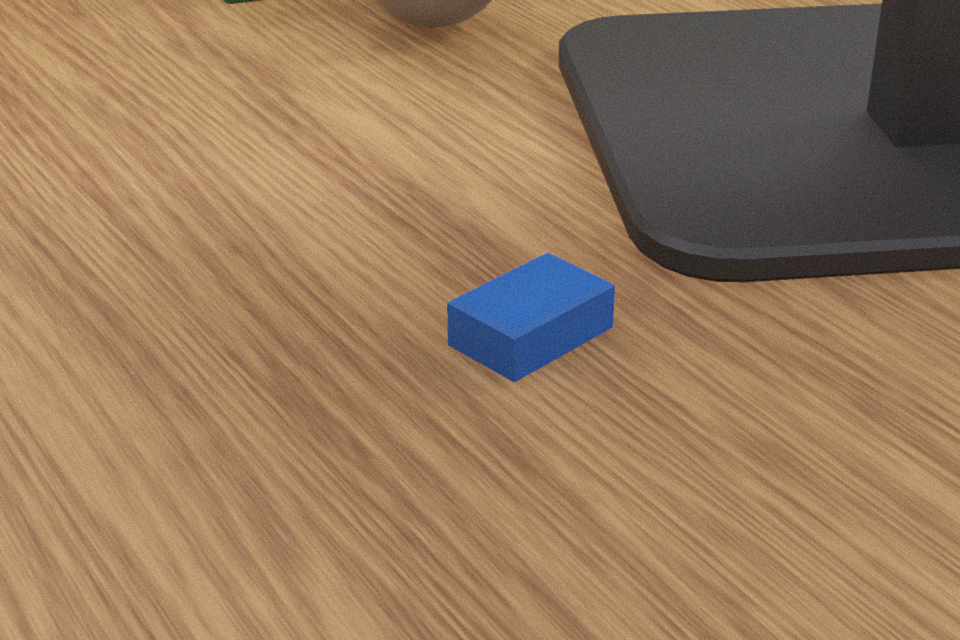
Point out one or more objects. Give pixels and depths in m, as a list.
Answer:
- block (530,316): 0.352 m

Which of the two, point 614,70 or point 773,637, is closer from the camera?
point 773,637

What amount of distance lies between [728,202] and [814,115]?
6.5cm

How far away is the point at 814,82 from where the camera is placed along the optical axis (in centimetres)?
47.7

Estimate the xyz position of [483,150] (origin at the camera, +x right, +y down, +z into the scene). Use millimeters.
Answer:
(1, -51, 459)

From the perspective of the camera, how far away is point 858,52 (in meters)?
0.50

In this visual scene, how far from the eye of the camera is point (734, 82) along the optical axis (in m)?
0.48

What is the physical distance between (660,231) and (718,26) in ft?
0.49

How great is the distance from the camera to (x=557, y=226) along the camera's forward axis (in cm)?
41.8

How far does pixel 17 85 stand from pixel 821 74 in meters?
0.26

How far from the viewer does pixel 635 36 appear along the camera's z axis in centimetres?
51.0

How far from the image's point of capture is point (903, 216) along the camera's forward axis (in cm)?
40.1

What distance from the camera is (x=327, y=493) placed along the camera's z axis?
31.9 centimetres

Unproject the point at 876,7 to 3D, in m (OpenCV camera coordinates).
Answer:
(0.138, -0.109, 0.533)

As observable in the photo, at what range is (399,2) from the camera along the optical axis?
0.52 metres

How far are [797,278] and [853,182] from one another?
0.04 m

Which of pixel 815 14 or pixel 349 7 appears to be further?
pixel 349 7

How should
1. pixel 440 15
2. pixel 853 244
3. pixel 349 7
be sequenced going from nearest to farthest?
pixel 853 244
pixel 440 15
pixel 349 7
